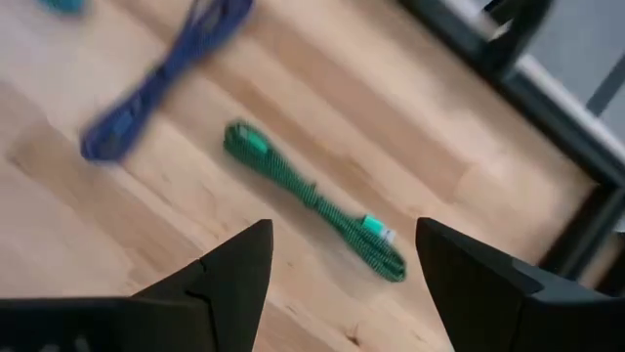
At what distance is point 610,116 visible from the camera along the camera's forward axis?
26.1cm

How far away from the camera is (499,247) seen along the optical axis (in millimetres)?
264

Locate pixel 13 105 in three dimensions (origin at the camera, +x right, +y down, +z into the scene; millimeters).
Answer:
(-214, -49, 219)

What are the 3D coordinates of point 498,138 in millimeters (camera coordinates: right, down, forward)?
(150, -31, 263)

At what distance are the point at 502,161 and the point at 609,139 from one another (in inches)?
3.50

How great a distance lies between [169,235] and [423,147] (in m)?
0.207

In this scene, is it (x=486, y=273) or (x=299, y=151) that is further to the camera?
(x=299, y=151)

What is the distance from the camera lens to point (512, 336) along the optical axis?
0.062 meters

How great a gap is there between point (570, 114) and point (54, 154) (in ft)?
1.312

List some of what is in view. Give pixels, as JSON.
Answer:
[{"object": "green cable", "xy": [312, 199]}, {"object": "purple cable", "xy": [161, 83]}]

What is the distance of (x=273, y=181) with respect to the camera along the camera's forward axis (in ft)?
0.791

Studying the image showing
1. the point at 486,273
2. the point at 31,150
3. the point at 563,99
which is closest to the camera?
the point at 486,273

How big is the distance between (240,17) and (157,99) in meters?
0.087

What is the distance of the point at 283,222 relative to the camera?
242mm

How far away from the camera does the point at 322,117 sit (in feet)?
0.806

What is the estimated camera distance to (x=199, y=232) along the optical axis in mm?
235

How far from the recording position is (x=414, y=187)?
0.255 meters

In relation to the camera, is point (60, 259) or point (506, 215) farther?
point (506, 215)
